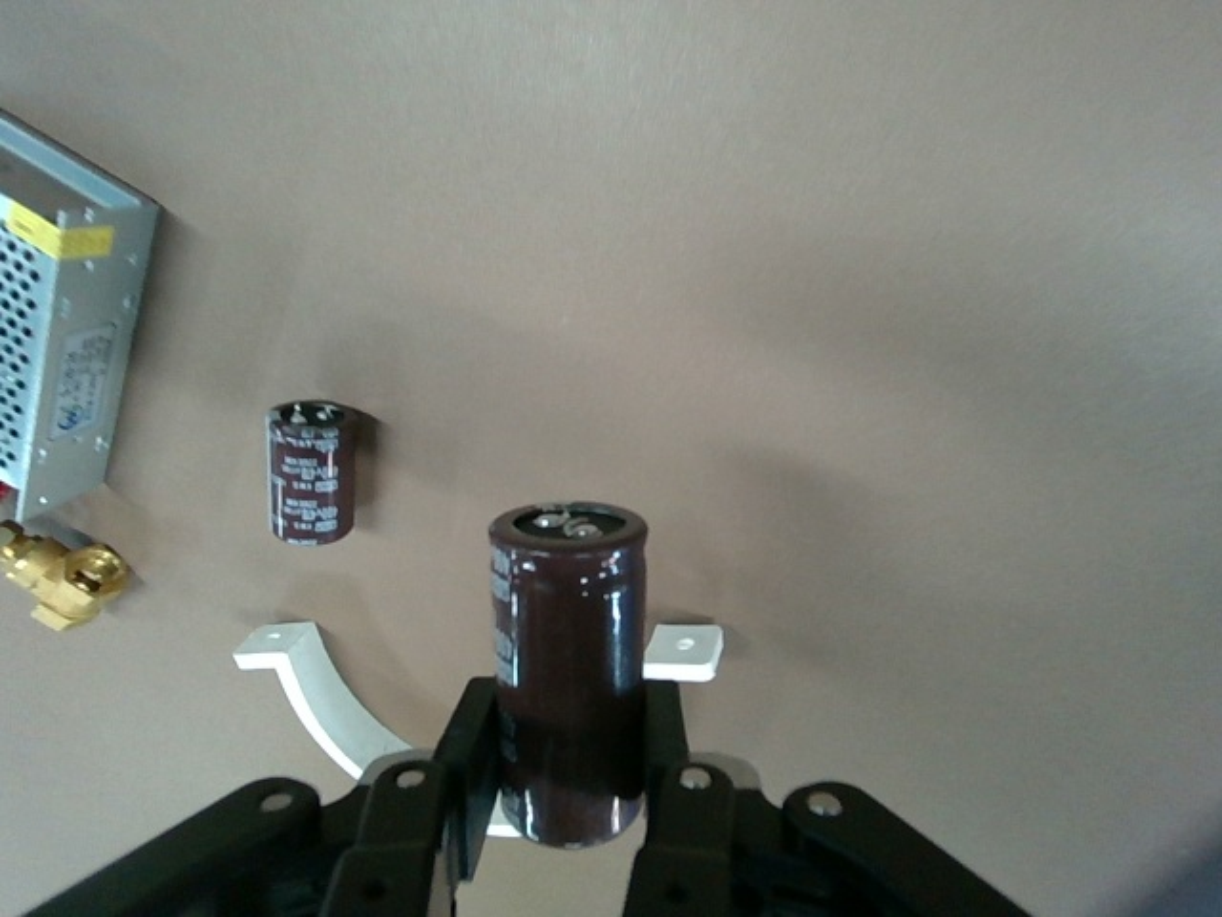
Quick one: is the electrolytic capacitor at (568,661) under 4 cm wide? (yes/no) yes
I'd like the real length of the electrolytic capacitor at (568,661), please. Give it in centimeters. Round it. 7 cm
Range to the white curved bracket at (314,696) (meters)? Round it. 0.31 m
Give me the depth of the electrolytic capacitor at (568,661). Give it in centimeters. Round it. 13 cm
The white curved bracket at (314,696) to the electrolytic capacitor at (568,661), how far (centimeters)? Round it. 22 cm
